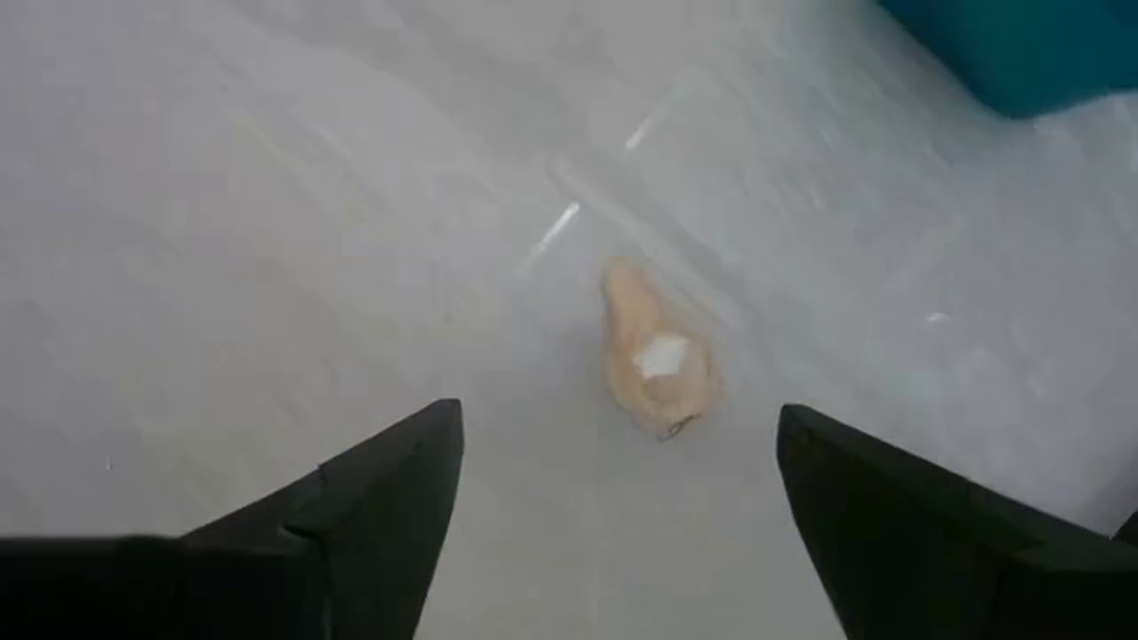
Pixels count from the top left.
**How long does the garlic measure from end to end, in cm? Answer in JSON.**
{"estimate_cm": 5.6}

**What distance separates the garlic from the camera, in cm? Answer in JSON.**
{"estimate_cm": 24.0}

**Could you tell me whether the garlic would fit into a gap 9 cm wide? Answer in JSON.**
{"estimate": true}

